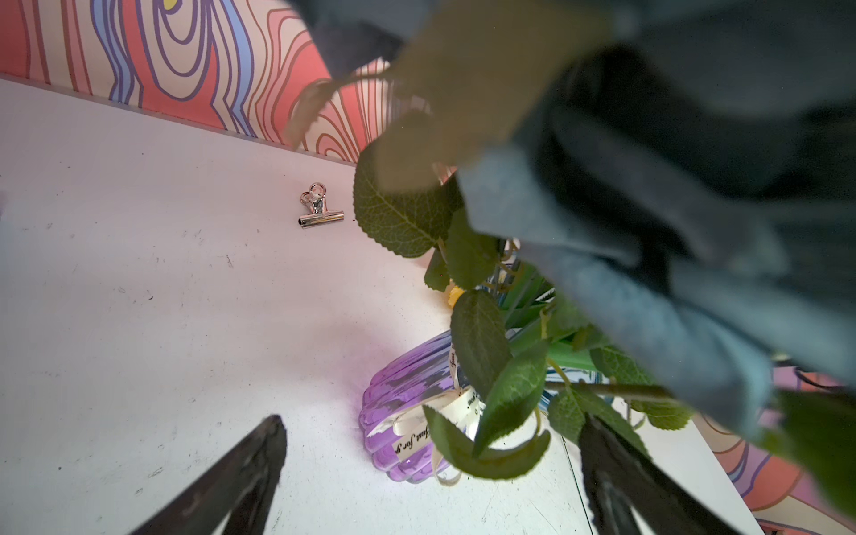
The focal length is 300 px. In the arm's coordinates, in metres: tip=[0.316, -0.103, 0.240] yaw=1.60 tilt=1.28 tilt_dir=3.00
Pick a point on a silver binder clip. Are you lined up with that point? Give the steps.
Silver binder clip: pixel (319, 216)
Where the gripper would land if it went straight down: (289, 516)
Error right in the picture: about -0.058 m (measured parallel to the ground, though from here the point appears right of the landing spot)
Error up in the picture: about 0.311 m
Picture right, in the arm's axes = (cos(yaw), sin(yaw)) = (cos(1.60), sin(1.60)) = (-0.029, 1.000)
Picture up, in the arm's axes = (-sin(yaw), cos(yaw)) = (-1.000, -0.029)
Move = error right * picture right + error up * picture up = -0.058 * (-0.029, 1.000) + 0.311 * (-1.000, -0.029) = (-0.309, -0.067) m
New position = tip + move = (0.316, -0.103) + (-0.309, -0.067) = (0.007, -0.170) m
Distance to move = sqrt((-0.309)^2 + (-0.067)^2) = 0.316 m
Lined up (within 0.02 m)? 0.316 >= 0.02, so no
